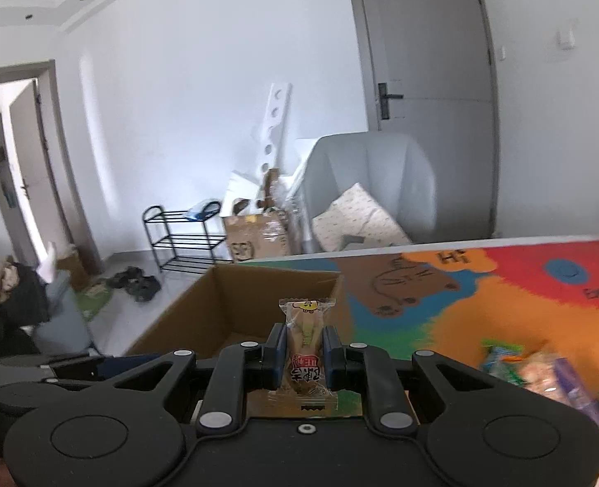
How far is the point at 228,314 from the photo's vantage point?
1.211 ft

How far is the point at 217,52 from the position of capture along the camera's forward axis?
5.621 feet

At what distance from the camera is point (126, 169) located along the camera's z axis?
7.110 feet

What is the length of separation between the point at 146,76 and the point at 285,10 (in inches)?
43.07

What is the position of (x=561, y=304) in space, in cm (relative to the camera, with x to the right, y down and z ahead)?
(37.6, 8.3, 31.8)

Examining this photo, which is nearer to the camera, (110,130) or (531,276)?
(531,276)

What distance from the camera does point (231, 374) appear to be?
76 mm

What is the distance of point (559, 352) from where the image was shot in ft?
0.819

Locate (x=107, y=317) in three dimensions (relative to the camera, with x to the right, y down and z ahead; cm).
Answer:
(-132.0, 48.6, 177.7)

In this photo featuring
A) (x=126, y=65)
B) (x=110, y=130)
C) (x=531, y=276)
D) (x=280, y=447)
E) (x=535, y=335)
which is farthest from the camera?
(x=110, y=130)

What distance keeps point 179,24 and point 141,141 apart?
92.7 cm

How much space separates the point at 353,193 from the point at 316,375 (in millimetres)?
992

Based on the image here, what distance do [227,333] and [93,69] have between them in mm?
2698

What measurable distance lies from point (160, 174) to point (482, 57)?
94.43 inches

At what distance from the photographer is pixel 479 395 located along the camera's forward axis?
5.8 cm

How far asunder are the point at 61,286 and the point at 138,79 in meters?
1.587

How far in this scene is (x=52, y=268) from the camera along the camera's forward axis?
114.0cm

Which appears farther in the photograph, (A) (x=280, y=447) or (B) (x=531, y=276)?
(B) (x=531, y=276)

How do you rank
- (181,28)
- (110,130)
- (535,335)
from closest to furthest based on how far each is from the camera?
(535,335) → (181,28) → (110,130)

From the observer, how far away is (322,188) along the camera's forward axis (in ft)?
3.547

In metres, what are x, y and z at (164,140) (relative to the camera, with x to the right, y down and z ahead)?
(-0.992, -0.760, 2.024)

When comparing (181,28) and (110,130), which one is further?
(110,130)

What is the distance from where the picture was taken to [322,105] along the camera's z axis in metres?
1.773
